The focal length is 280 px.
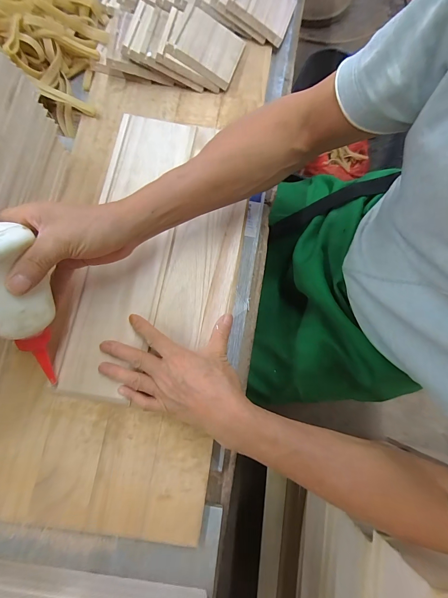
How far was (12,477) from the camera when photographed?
1.027ft

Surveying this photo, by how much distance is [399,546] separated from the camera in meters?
0.26

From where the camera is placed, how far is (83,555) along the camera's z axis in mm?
305

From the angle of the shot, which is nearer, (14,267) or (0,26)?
(14,267)

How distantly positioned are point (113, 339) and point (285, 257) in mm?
315

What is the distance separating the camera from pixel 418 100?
0.21m

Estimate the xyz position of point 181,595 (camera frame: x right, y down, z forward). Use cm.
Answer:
(-4.3, 30.3, 28.9)

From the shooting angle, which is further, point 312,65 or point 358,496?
point 312,65

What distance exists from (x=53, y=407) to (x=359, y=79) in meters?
0.44

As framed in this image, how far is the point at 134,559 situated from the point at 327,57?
1.56 meters

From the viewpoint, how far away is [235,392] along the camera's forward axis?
0.903ft

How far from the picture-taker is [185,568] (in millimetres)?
305

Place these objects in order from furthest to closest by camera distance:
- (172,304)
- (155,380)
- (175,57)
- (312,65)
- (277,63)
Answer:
(312,65) > (277,63) > (175,57) > (172,304) > (155,380)

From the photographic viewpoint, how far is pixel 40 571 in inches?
11.46

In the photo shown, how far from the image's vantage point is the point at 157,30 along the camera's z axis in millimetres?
398

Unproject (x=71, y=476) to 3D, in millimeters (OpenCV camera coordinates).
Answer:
(-171, 198, 317)

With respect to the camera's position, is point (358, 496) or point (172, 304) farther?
point (172, 304)

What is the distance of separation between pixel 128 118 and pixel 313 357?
0.43 m

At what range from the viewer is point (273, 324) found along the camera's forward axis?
488mm

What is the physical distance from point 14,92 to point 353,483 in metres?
0.50

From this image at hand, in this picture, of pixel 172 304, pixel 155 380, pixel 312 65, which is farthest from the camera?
pixel 312 65

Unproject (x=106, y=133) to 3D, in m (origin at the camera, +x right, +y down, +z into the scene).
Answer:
(-0.169, -0.237, 0.405)

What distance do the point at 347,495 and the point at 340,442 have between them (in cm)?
4.1
